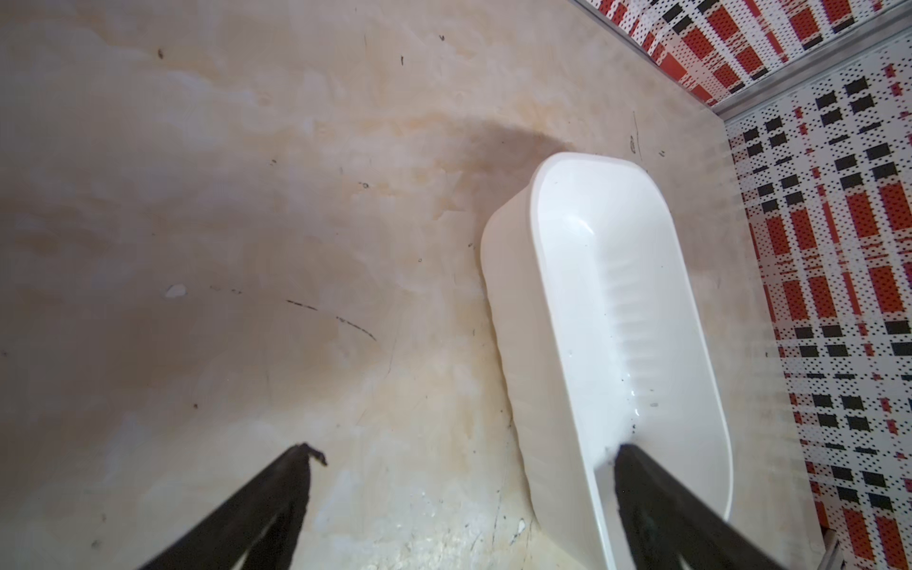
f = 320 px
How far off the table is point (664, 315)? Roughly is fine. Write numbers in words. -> Four centimetres
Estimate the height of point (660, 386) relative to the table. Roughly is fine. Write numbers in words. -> Three centimetres
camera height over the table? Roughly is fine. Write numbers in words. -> Seventeen centimetres
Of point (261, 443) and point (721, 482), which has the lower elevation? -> Point (261, 443)
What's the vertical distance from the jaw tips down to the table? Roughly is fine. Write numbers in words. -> Eight centimetres
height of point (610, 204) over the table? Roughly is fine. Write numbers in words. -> Four centimetres
